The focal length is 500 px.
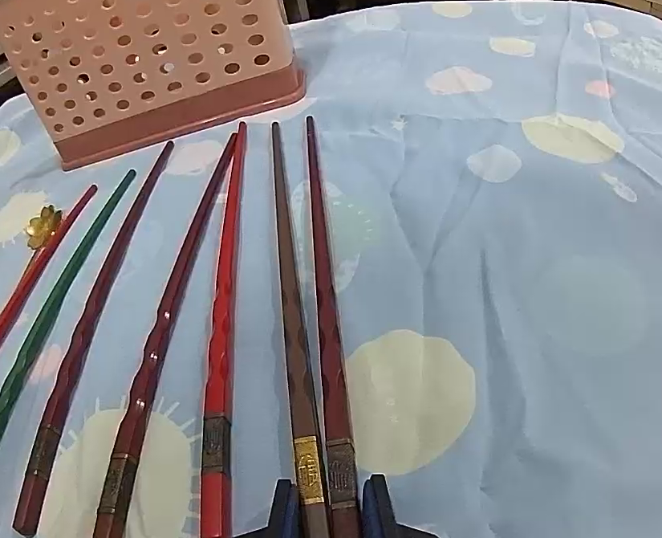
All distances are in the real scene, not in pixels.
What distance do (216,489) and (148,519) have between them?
2.4cm

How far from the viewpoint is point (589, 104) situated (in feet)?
0.792

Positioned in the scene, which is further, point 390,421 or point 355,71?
point 355,71

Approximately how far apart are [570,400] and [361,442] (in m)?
0.061

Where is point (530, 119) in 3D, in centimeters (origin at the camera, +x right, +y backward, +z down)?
(10.0, -23.5, -8.1)

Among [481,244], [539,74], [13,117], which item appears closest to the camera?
[481,244]

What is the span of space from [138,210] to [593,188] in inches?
8.42

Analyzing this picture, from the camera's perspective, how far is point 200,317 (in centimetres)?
17.8

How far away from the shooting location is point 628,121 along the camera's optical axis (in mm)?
223

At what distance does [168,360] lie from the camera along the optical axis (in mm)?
165

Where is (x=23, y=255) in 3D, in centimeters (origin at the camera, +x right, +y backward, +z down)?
(-17.6, -24.9, -1.6)

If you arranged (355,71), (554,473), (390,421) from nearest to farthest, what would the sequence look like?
1. (554,473)
2. (390,421)
3. (355,71)

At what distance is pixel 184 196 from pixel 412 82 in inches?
6.10

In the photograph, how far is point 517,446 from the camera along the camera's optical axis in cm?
11.9

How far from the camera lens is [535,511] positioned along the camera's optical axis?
10.5 centimetres

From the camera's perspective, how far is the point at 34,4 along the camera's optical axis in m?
0.240

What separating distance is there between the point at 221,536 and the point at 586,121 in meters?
0.246

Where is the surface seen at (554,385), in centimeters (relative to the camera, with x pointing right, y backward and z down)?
(6.4, -13.0, 3.1)

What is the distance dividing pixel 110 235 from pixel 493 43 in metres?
0.284

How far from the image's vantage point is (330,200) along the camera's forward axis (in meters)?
0.215

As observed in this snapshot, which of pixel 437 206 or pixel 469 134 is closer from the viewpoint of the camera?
pixel 437 206

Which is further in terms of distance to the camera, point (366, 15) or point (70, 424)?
point (366, 15)

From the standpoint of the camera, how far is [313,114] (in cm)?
28.0
